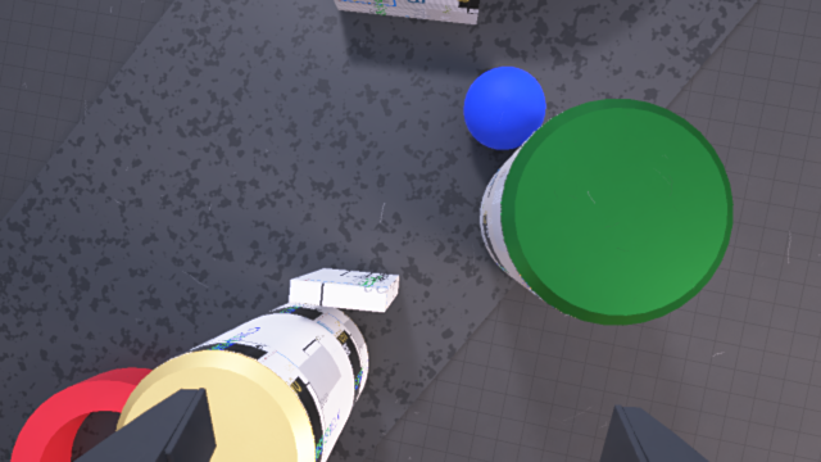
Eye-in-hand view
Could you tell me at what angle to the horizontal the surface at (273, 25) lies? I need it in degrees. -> Roughly 0 degrees
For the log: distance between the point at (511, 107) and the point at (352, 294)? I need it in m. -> Roughly 0.111 meters
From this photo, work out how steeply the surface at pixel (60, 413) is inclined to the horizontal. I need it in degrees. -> Roughly 0 degrees
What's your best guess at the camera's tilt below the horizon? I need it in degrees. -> Roughly 86 degrees
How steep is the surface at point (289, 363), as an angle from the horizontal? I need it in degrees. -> Roughly 90 degrees
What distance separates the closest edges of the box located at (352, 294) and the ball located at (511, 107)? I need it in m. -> Roughly 0.080 meters
